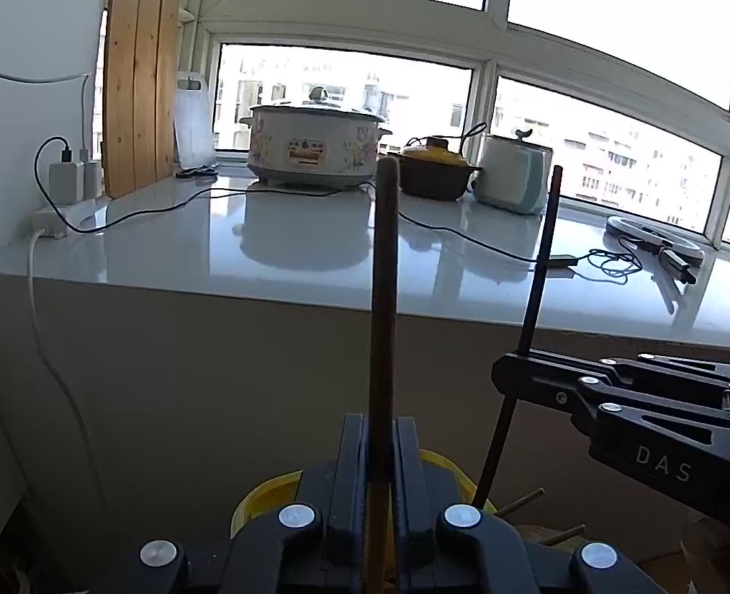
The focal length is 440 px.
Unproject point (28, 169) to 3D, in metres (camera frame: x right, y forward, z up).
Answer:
(-0.409, 0.410, 0.160)

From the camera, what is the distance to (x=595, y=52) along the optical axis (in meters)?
0.923

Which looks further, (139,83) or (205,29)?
(205,29)

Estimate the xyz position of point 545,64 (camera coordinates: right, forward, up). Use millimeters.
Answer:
(440, 928, 581)

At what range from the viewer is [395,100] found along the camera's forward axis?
3.294ft

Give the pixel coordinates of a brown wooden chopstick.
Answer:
(384, 295)

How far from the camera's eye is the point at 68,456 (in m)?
0.405

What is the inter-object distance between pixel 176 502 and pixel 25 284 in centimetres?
28.1

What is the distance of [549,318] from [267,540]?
1.191 ft

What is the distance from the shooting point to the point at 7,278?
1.070 feet

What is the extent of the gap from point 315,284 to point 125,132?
0.495 meters

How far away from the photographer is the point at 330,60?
37.64 inches

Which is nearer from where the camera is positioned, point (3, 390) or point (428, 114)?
point (3, 390)

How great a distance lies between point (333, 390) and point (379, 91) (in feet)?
2.781

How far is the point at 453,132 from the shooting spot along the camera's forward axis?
3.411 feet

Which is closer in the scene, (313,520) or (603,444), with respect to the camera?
(313,520)

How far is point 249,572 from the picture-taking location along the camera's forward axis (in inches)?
2.40

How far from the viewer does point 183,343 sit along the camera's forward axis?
0.354m
